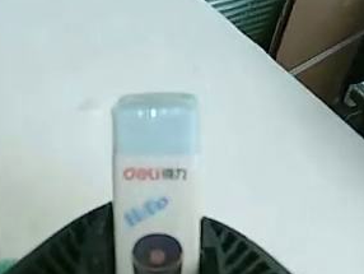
How much farther from the viewer is the spot at [44, 225] than the spot at [157, 183]? (Unit: centimeters)
Answer: about 26cm
Which object, the spot at [102, 37] or the pale blue rectangular eraser near [158, 137], has more distance to the camera?
Answer: the spot at [102, 37]
Range to the spot at [5, 204]? (Unit: centimeters)
Answer: about 37cm
How much more distant from the viewpoint is the spot at [48, 203] than the spot at [226, 263]? (Unit: centimeters)
Answer: about 27cm
